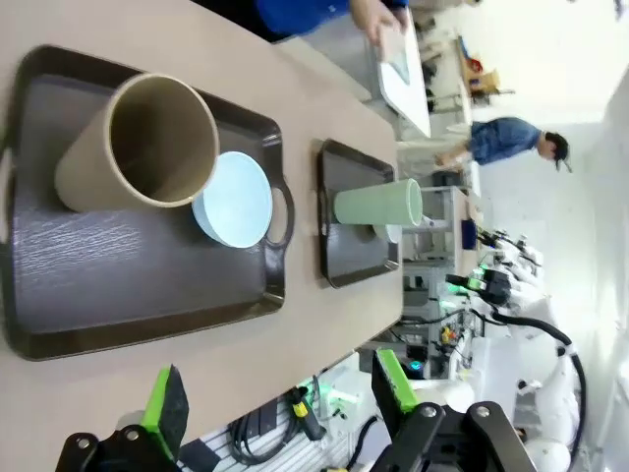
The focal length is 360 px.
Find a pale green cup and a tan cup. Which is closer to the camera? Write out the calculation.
Pale green cup: at (387, 204), depth ≈ 63.4 cm
Tan cup: at (147, 151), depth ≈ 28.5 cm
Compare the depths: 28.5 < 63.4
Closer to the camera: tan cup
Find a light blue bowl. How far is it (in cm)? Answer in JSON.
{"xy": [232, 208], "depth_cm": 40.4}
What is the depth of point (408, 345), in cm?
233.0
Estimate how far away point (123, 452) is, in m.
0.087
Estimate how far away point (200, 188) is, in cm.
22.7
